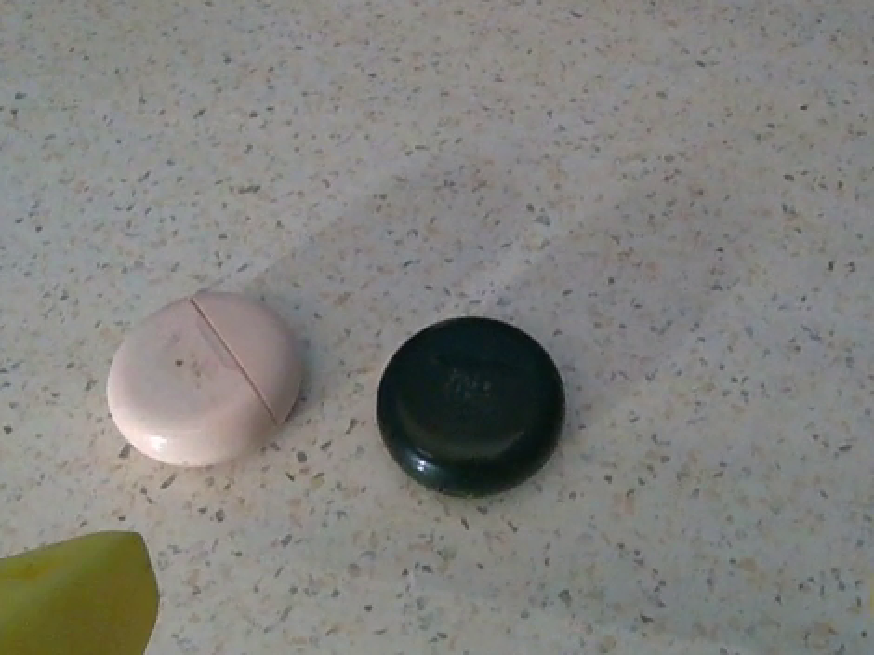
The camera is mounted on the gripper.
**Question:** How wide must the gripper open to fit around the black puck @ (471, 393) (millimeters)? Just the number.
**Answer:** 47

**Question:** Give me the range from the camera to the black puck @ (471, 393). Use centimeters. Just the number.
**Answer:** 18.3

